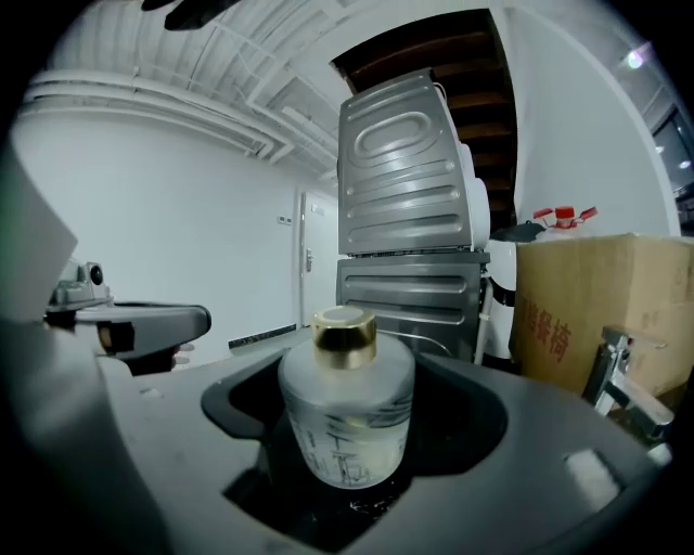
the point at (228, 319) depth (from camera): 55.9 in
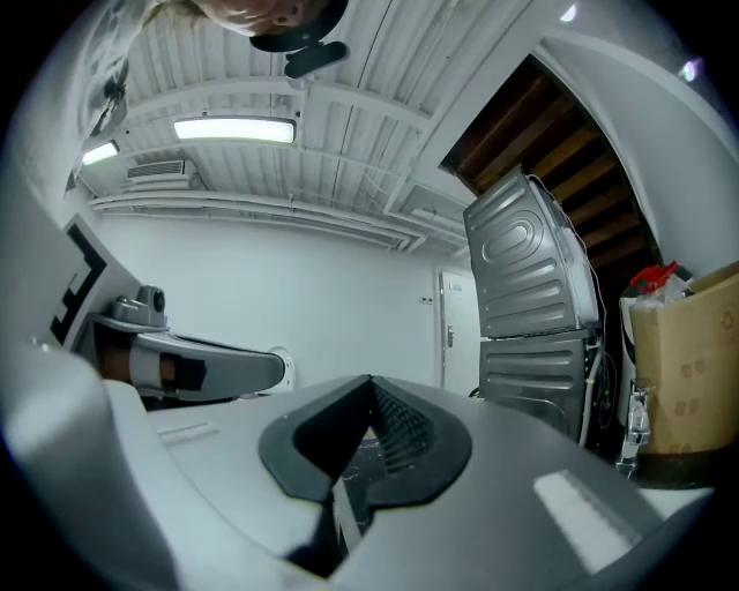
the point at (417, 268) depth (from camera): 100.4 in
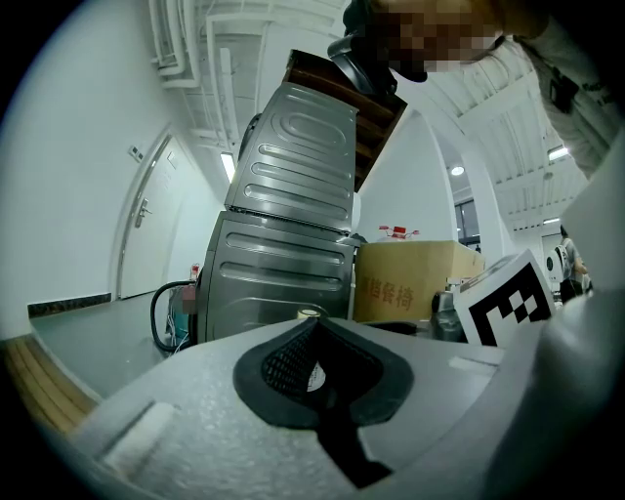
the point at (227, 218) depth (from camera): 16.6 in
